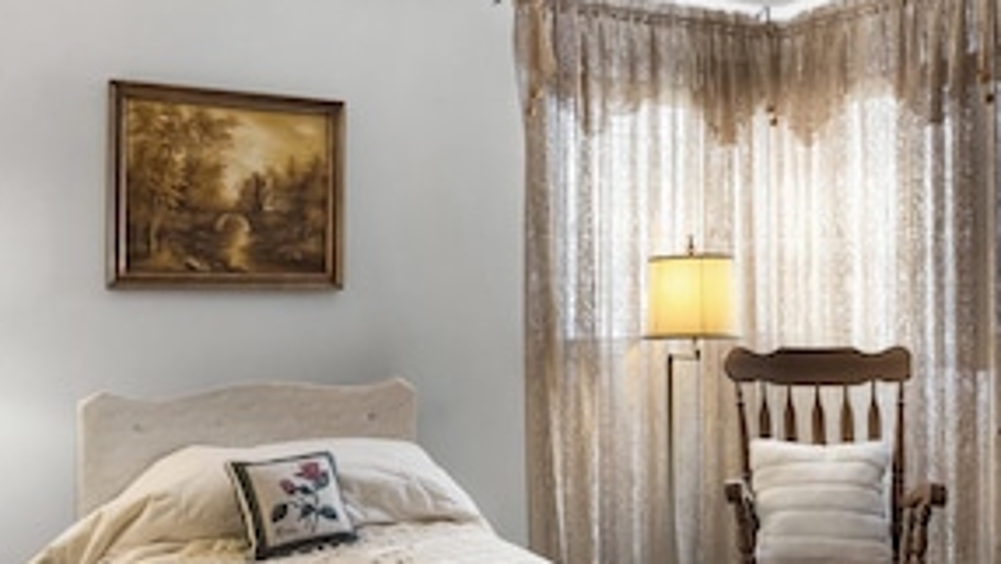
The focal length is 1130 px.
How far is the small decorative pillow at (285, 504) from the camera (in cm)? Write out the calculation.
Edges: (239, 509), (342, 489)
True size ≈ 28.2 cm
Size in pixels = √((342 − 239)² + (509 − 489)²) = 105 px
Depth = focal length × true size ÷ size in pixels = 1130 × 28.2 ÷ 105 = 303.5 cm
